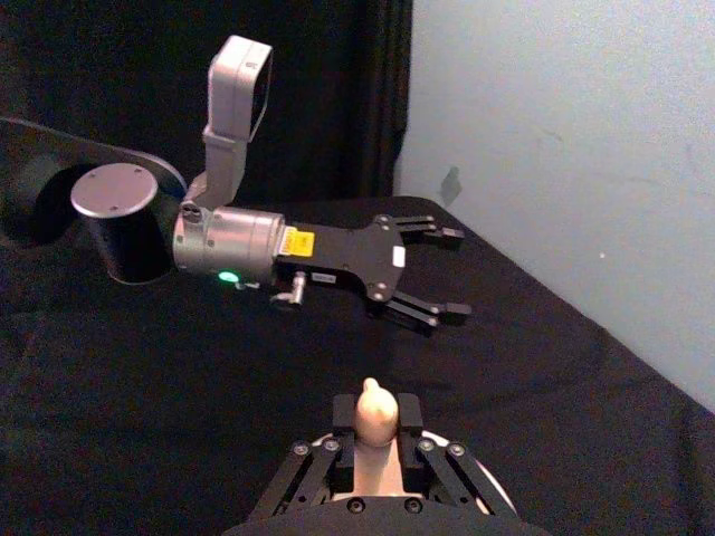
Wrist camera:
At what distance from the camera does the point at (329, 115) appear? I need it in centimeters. 90.8 cm.
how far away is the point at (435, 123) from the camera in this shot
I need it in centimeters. Estimated at 80.1 cm.
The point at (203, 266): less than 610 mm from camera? yes
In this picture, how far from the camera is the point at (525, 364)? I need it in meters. The point at (525, 364) sits about 0.441 m away.
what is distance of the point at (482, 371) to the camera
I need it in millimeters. Somewhere near 431 mm.
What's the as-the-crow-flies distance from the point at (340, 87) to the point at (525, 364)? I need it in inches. Just about 26.6 in.
